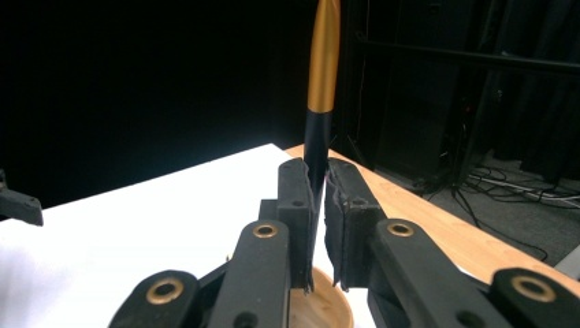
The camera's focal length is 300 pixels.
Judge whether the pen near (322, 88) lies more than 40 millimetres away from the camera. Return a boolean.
True

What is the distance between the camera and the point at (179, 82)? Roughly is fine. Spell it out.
Seven hundred twenty-seven millimetres.

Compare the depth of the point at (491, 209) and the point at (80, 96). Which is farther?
The point at (491, 209).

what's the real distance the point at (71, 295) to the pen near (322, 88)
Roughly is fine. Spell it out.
Three hundred thirty millimetres.

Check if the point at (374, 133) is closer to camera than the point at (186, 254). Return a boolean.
False

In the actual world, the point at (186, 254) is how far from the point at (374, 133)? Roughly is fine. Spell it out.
One thousand four hundred fifty-three millimetres.

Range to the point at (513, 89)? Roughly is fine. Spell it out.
One thousand six hundred six millimetres.

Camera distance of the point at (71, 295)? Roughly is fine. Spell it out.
Two hundred eighty-four millimetres.

